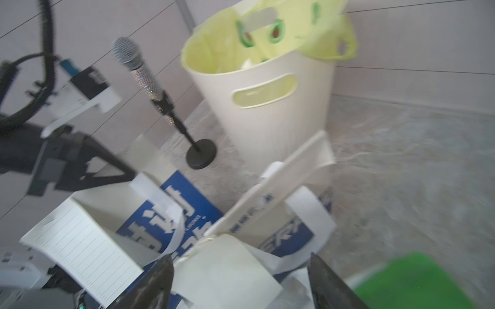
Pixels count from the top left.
(1) Estimate the straight-line distance from the gripper tips to the lined receipt at x=80, y=249. I need it in centimetres. Round it.
Solution: ~28 centimeters
